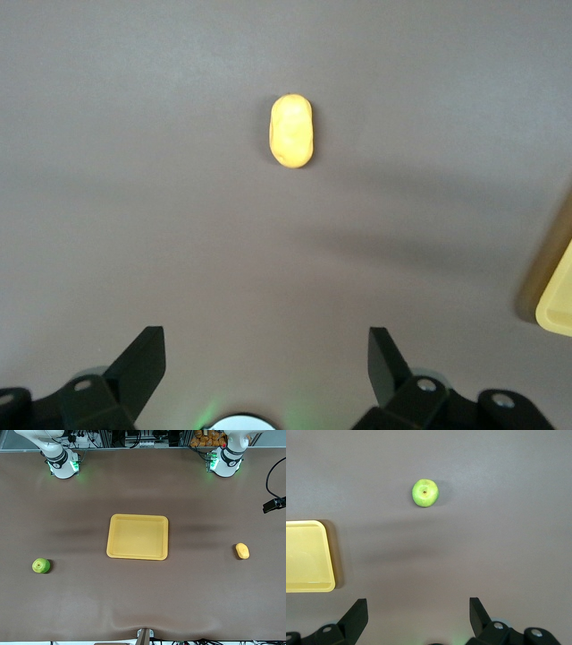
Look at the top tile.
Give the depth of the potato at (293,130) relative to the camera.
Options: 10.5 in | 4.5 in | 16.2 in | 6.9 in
16.2 in
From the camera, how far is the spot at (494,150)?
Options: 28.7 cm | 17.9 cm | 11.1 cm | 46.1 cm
46.1 cm
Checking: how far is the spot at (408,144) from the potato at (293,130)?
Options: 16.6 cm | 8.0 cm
16.6 cm
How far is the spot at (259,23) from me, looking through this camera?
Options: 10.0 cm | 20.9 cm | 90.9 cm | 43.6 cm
43.6 cm
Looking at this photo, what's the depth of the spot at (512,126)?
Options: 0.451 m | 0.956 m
0.451 m
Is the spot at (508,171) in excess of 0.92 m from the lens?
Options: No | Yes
No
